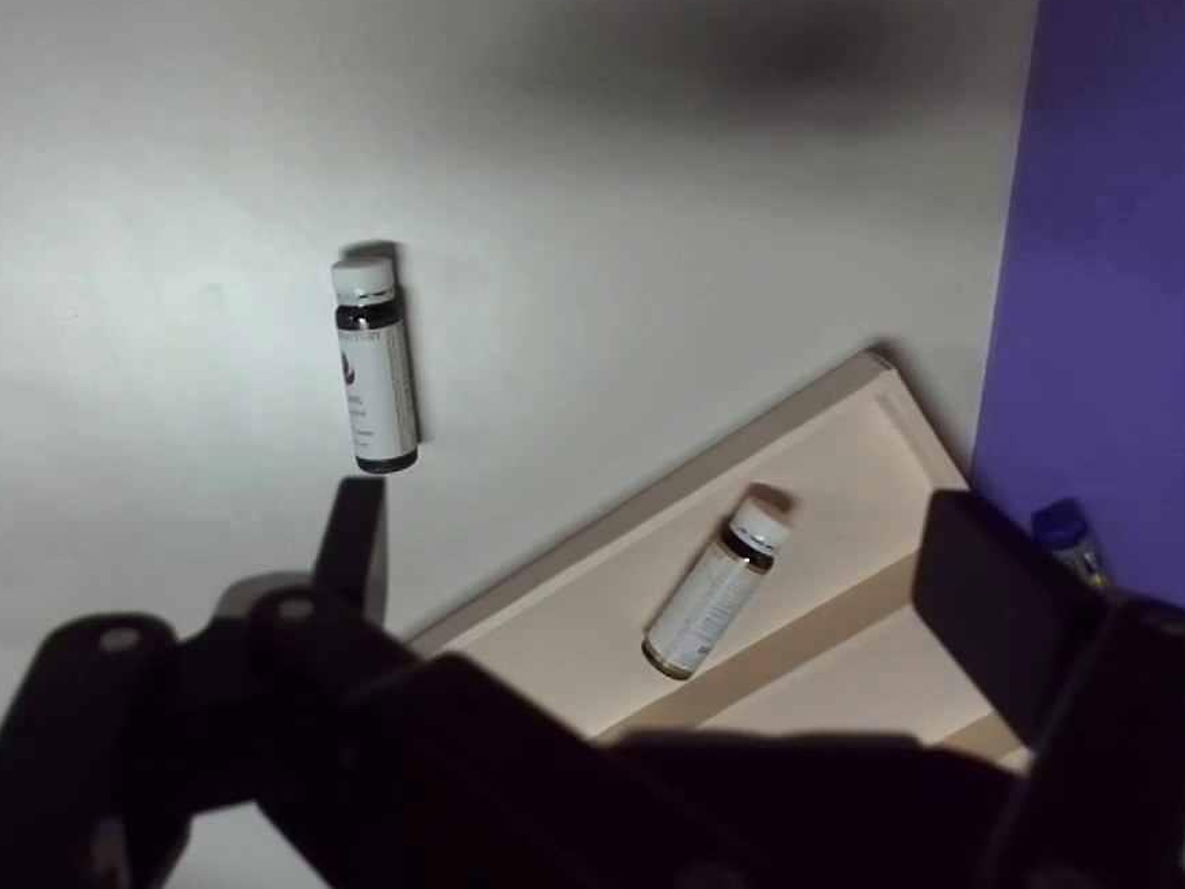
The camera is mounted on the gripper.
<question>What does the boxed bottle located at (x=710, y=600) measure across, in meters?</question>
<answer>0.025</answer>
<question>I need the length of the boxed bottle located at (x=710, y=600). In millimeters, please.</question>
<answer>85</answer>
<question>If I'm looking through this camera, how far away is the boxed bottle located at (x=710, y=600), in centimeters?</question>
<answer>38.6</answer>
